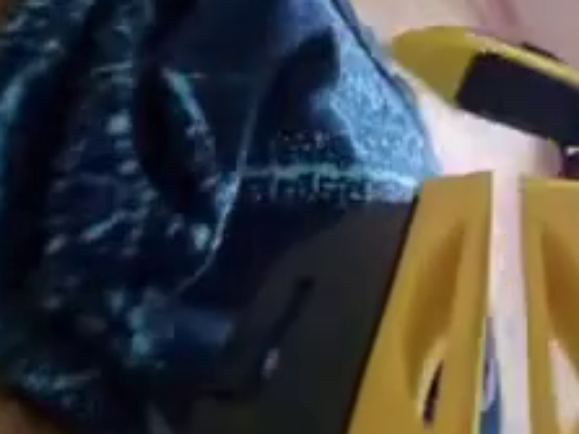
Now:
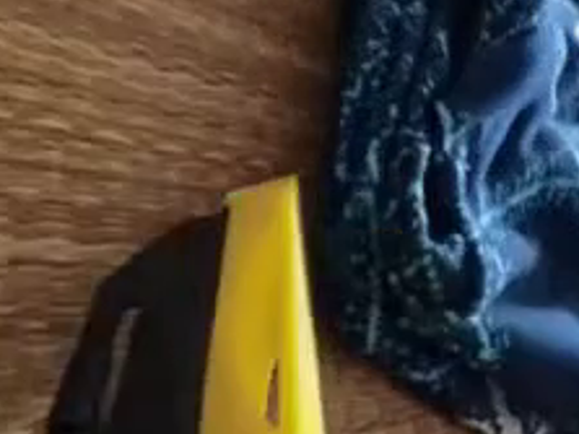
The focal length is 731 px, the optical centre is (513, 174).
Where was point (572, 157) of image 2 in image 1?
moved
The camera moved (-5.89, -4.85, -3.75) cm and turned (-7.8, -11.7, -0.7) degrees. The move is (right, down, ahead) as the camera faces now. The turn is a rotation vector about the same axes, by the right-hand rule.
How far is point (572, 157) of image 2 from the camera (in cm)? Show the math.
In image 1: it moved, so can't triangulate
Depth by eye ≈ 32.0 cm
